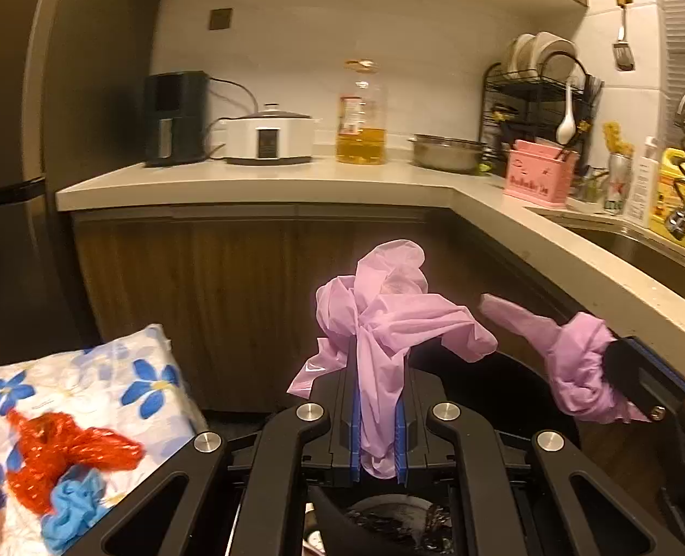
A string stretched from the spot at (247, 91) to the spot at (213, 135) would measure 202 mm.
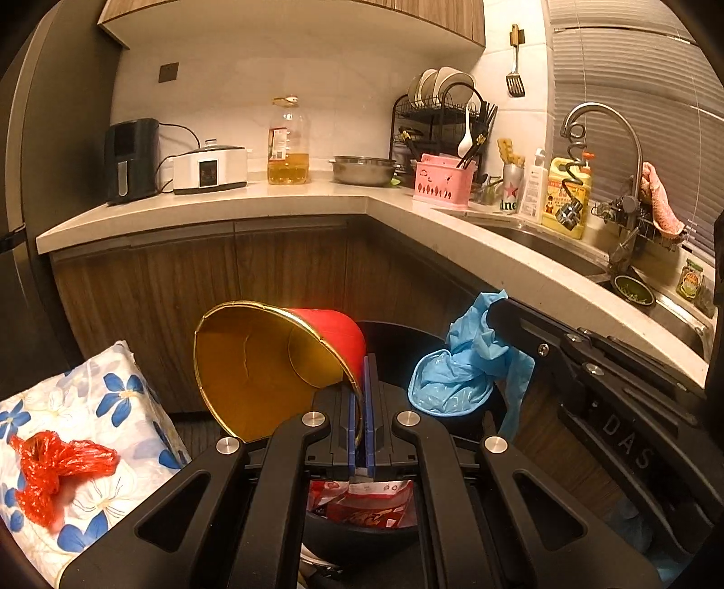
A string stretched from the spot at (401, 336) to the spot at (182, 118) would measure 1191 mm.
